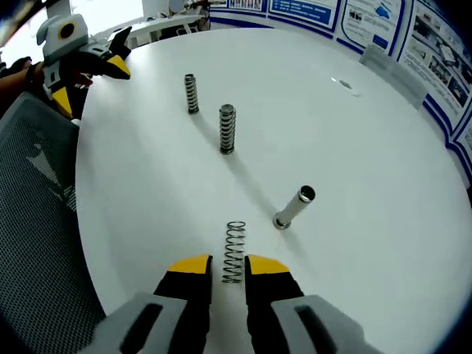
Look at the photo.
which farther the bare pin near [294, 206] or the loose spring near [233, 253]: loose spring
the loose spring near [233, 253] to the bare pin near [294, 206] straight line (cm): 6
